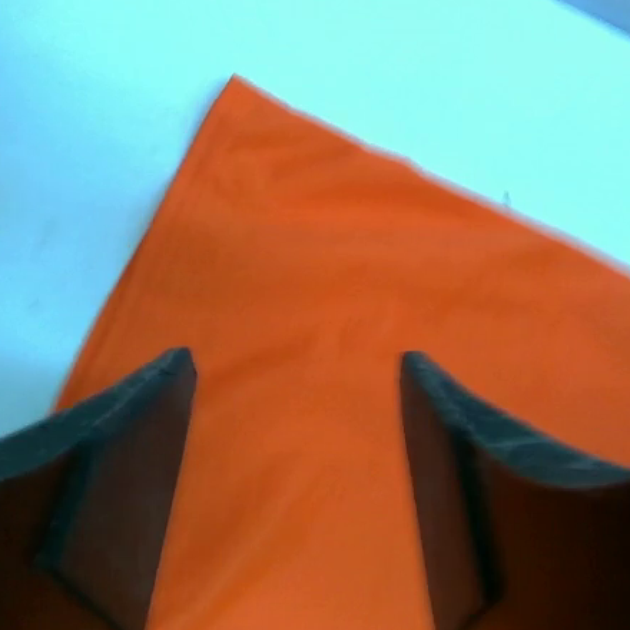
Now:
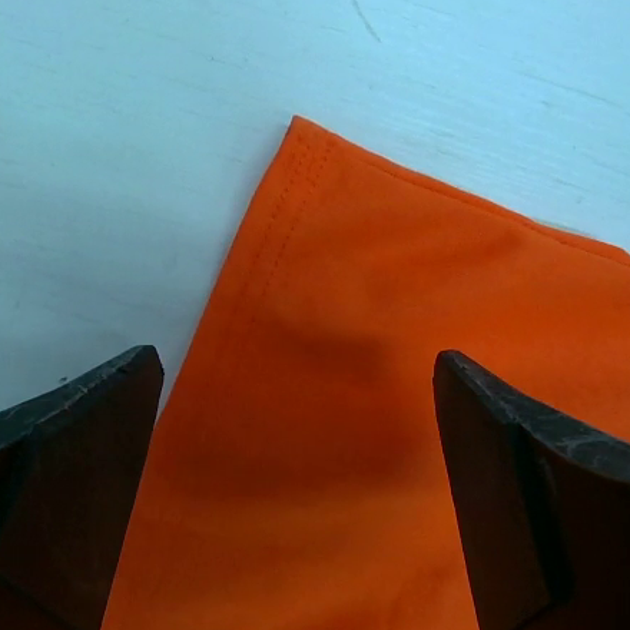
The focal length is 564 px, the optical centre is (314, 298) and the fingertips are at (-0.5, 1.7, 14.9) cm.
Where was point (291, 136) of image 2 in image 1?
[230, 84]
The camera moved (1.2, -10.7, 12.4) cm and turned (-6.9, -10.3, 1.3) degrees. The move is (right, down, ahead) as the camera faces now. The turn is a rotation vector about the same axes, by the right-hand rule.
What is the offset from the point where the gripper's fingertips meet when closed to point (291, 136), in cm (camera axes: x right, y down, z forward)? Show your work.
Match in image 1: (230, 84)
Lens distortion: small
Without the rotation = (230, 84) rotated by (6.9, 10.3, -1.3) degrees = (325, 6)
Shift in y = 6 - 136 = -130 px
Pixels from centre = 6 - 298 = -292 px
Depth = (focal length * move down - pixels from centre * move ahead) / shift = (564 * (-10.7) - (-292) * 12.4) / (-130) = (-6034.8 - (-3620.8)) / (-130) = -2414 / (-130) = 18.6 cm
Right of the camera = (x - centre x) * depth / focal length = (291 - 314) * 18.6 / 564 = -0.8 cm
Down from the camera = (y - centre y) * depth / focal length = (136 - 298) * 18.6 / 564 = -5.3 cm
From the fingertips = (right, down, depth) - fingertips = (-0.8, -5.3, 18.6) - (-0.5, 1.7, 14.9) = (-0.3, -7.0, 3.7) cm
Between the fingers? no
